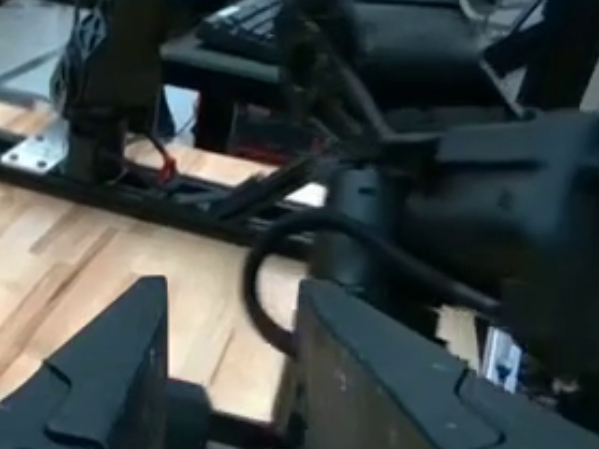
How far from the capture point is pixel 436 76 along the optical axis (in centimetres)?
28.6

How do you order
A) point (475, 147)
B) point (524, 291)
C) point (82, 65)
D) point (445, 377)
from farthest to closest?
1. point (82, 65)
2. point (475, 147)
3. point (524, 291)
4. point (445, 377)

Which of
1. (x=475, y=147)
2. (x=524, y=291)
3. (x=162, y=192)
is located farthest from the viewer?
(x=162, y=192)

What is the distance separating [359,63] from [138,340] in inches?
8.26

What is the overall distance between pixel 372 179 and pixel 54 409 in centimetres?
21.3

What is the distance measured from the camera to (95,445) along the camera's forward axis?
57 mm

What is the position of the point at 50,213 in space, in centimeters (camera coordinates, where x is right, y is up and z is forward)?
(-22.6, 0.9, 60.5)

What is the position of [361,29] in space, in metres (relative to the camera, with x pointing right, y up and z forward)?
(0.023, 0.076, 0.274)

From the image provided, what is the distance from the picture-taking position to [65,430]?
0.193ft

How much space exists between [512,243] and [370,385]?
15.0 centimetres

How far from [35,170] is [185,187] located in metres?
0.145

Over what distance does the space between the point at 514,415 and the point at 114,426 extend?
1.46 inches

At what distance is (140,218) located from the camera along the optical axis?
630 millimetres

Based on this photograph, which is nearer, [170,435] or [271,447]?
[170,435]

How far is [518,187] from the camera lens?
0.738ft

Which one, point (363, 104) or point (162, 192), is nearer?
point (363, 104)

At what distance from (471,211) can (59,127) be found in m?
0.580

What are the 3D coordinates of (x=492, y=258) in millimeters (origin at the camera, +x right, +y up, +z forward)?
(57, -10, 227)

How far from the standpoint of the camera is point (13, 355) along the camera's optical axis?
17.43 inches

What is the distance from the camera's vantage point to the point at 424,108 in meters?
0.287

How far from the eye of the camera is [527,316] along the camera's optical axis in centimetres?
22.2

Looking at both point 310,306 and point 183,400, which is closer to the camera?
point 310,306

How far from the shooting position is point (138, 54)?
0.555m
